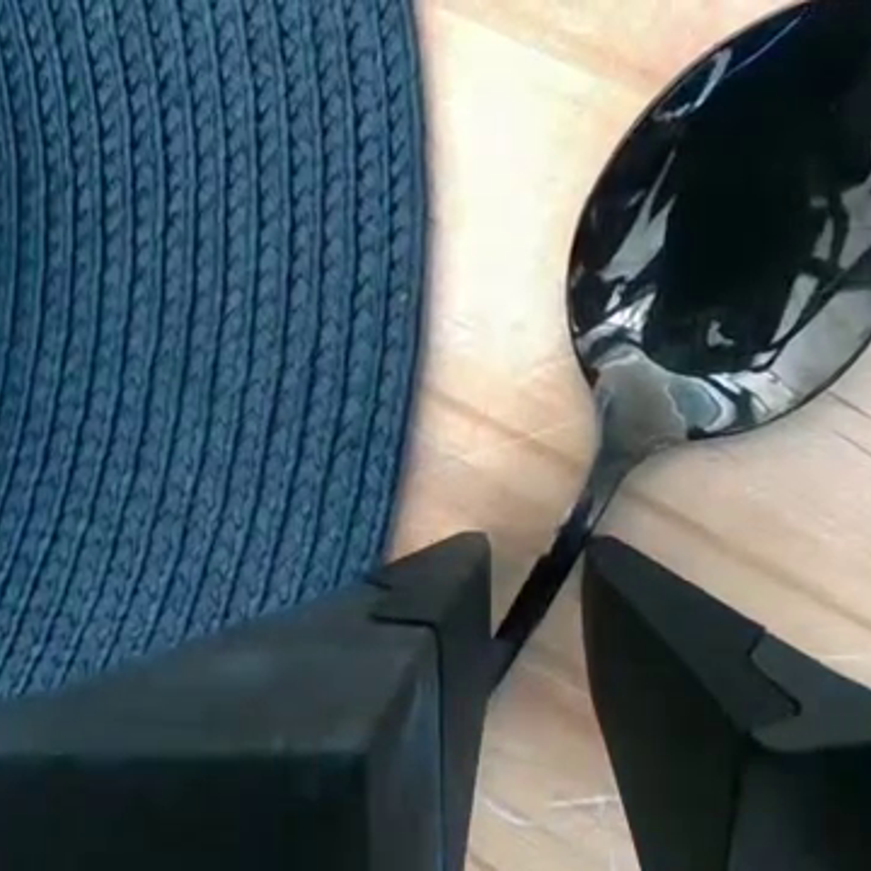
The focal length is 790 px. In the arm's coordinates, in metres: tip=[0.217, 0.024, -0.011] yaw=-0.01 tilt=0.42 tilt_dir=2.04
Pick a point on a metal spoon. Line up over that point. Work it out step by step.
Metal spoon: pixel (741, 247)
Going straight down, the gripper lands at: (545, 570)
Offset right in the image ≈ 0.025 m
Offset up in the image ≈ 0.042 m
Image right, in the arm's axes = (cos(yaw), sin(yaw)) = (cos(-0.01), sin(-0.01)) = (1.000, -0.010)
Image up, in the arm's axes = (-sin(yaw), cos(yaw)) = (0.010, 1.000)
Move = offset right × image right + offset up × image up = 0.025 × (1.000, -0.010) + 0.042 × (0.010, 1.000) = (0.025, 0.042) m
New position = tip + move = (0.217, 0.024) + (0.025, 0.042) = (0.242, 0.066) m
Distance to move = √(0.025² + 0.042²) = 0.049 m
Lined up before the move (within 0.02 m)? 0.049 ≥ 0.02, so no
